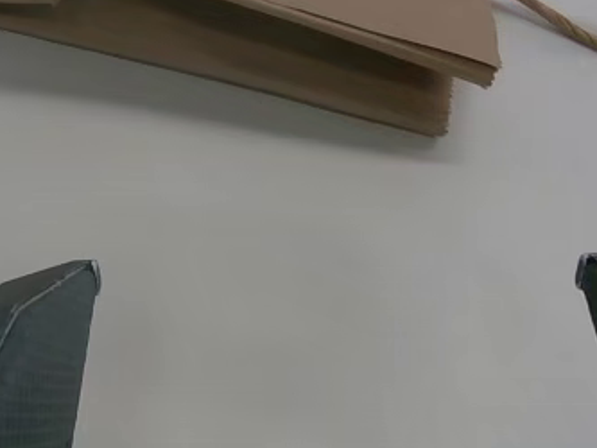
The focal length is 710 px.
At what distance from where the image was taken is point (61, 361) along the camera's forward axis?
0.083 meters

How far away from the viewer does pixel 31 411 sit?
72 millimetres

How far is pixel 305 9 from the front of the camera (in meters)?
0.163

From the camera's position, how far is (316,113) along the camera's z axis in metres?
0.192

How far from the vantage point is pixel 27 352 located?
0.238ft
